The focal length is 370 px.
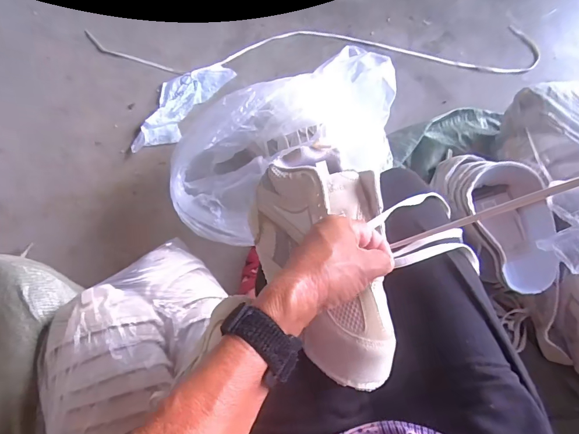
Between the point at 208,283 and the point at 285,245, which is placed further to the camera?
the point at 208,283

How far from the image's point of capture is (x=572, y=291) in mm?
636

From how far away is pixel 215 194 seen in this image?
69.3cm

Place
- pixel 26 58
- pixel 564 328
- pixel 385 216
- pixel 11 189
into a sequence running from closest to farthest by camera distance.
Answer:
pixel 385 216 < pixel 564 328 < pixel 11 189 < pixel 26 58

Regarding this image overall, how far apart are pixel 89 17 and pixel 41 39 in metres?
0.143

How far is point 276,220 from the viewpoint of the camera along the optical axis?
0.374m

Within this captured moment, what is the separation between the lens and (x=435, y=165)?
80.8cm

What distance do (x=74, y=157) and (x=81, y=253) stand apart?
0.237 m

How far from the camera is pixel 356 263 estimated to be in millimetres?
275

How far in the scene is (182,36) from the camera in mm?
1038

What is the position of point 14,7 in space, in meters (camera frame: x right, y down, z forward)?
(-0.771, -0.588, 1.042)

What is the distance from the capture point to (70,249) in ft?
2.631

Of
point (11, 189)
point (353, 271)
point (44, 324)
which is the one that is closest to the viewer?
point (353, 271)

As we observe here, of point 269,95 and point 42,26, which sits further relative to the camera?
point 42,26

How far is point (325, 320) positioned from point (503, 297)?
1.831 ft

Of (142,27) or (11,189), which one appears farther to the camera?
(142,27)

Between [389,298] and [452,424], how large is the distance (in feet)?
0.366

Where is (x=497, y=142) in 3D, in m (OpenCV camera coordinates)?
(0.454, -0.162, 0.810)

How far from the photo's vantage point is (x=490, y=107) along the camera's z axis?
90.6 centimetres

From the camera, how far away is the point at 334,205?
1.200 ft

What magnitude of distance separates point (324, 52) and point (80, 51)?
0.676m

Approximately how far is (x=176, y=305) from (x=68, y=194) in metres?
0.456

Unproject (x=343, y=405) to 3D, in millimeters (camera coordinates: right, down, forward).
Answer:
(48, 168, 331)
